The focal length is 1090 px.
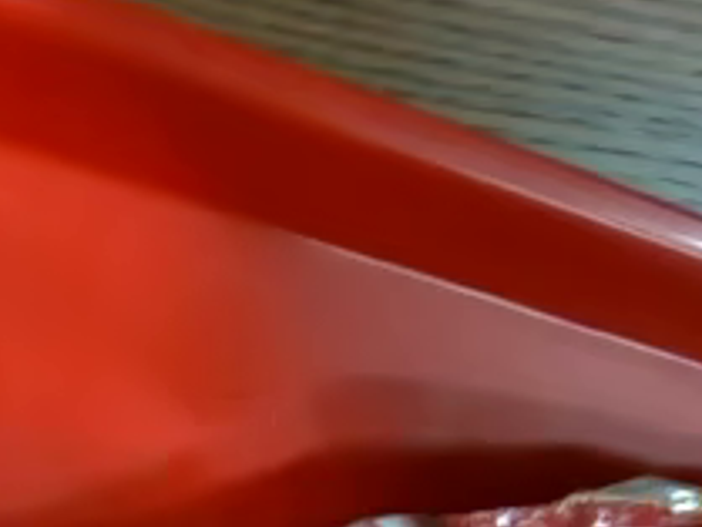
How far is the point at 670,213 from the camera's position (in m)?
0.11

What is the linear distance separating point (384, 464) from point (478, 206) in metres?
0.03

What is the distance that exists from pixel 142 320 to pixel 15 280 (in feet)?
0.04

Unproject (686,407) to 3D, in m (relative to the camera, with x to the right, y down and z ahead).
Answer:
(0.039, 0.017, 0.134)

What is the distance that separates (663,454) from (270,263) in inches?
2.20

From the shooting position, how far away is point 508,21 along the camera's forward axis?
4.67 inches

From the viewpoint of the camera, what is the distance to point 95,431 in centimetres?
10.7

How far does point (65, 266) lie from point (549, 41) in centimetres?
5.6

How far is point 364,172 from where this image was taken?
10.0 centimetres

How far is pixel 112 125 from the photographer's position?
94 millimetres

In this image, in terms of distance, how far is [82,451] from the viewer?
4.22 inches

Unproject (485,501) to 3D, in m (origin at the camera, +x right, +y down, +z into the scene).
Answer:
(0.015, 0.027, 0.127)

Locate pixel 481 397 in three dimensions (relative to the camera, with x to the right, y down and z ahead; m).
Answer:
(0.014, 0.015, 0.123)

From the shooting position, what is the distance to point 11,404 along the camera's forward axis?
0.339ft

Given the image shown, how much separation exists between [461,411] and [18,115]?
58mm

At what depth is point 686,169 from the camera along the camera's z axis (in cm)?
13.1

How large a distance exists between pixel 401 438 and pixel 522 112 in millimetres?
37

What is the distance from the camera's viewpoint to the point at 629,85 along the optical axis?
0.13 metres
